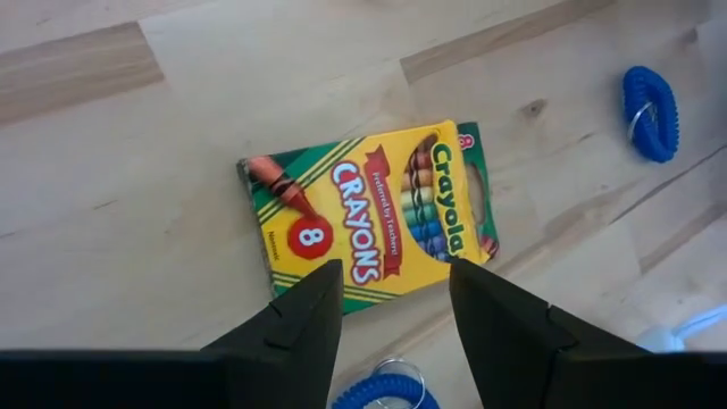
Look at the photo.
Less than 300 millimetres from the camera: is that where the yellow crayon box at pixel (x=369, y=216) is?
yep
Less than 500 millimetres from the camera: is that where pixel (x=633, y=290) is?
yep
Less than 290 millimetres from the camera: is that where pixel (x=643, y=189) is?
yep
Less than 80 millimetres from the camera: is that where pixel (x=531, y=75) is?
nope
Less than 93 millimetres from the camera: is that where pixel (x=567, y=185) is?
nope
